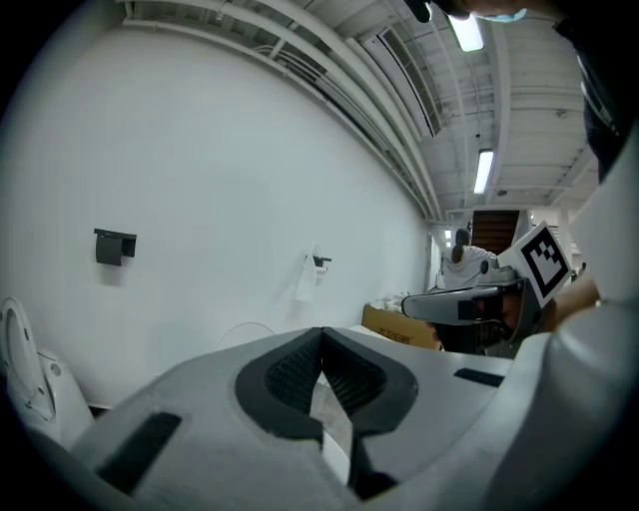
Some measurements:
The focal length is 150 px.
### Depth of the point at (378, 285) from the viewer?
roughly 1.857 meters

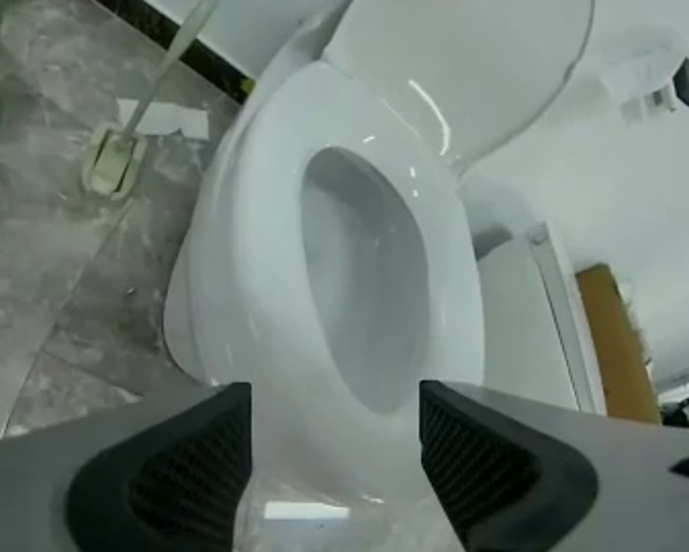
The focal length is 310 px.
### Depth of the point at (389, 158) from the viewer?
roughly 0.408 meters

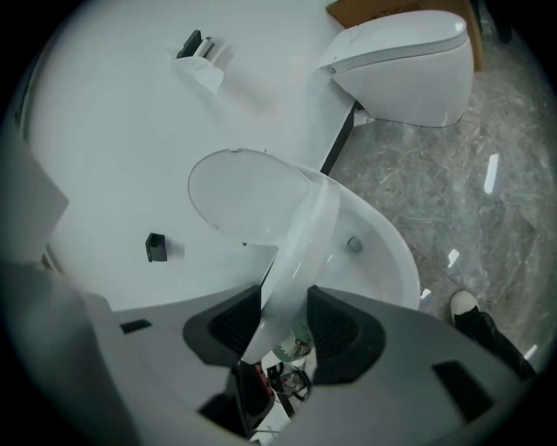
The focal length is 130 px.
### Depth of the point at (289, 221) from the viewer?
roughly 0.535 meters

